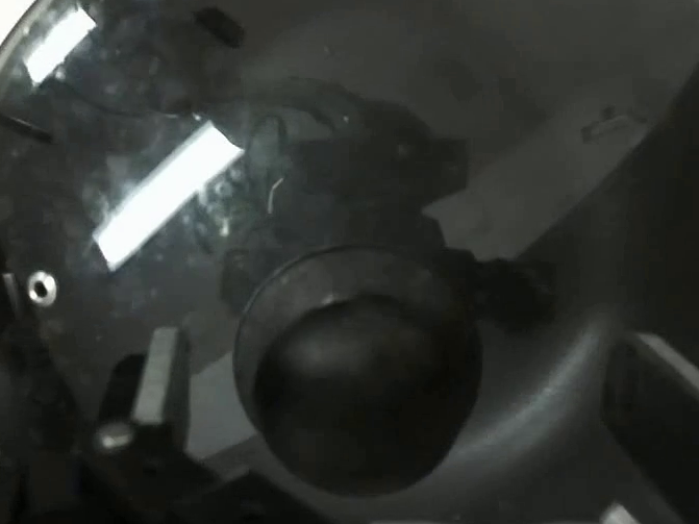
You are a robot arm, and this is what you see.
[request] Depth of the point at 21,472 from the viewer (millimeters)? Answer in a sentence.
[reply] Its depth is about 103 millimetres.
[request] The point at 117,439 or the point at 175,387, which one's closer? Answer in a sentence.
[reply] The point at 117,439 sits closer.
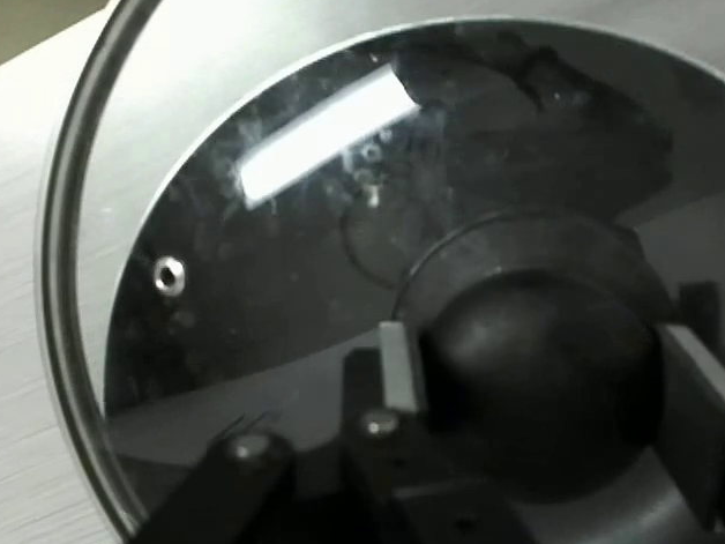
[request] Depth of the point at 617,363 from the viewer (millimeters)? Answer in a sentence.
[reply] Its depth is about 160 millimetres.
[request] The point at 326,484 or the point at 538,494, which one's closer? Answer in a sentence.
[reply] The point at 326,484 sits closer.
